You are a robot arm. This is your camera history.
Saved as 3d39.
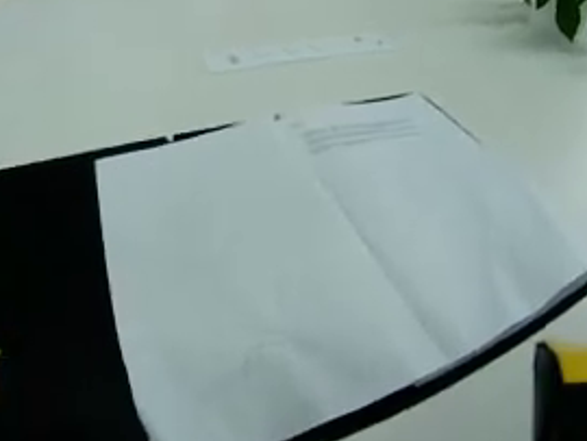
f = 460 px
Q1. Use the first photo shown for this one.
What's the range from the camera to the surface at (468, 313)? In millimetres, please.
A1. 295 millimetres.

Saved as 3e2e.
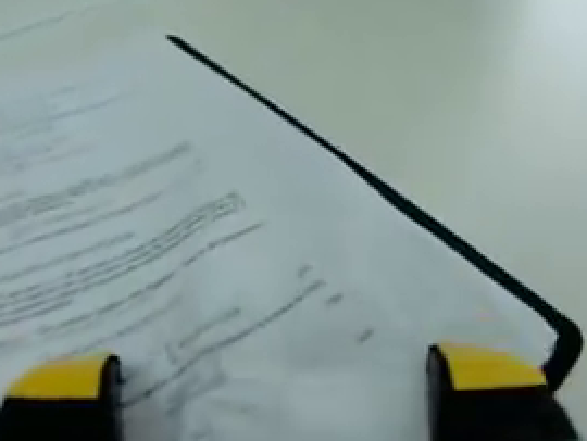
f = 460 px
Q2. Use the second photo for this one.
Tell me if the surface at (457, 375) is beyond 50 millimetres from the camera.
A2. Yep.

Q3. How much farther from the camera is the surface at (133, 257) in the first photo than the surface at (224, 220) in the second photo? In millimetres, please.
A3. 156 millimetres.

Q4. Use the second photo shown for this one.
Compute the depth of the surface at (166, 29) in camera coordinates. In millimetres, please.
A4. 323 millimetres.

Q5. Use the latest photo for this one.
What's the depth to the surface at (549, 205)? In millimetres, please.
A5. 189 millimetres.

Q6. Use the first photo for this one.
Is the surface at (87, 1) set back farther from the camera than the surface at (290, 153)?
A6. Yep.

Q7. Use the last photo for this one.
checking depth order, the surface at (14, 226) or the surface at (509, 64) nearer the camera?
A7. The surface at (14, 226).

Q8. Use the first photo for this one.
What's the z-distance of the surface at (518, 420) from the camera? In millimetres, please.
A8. 247 millimetres.

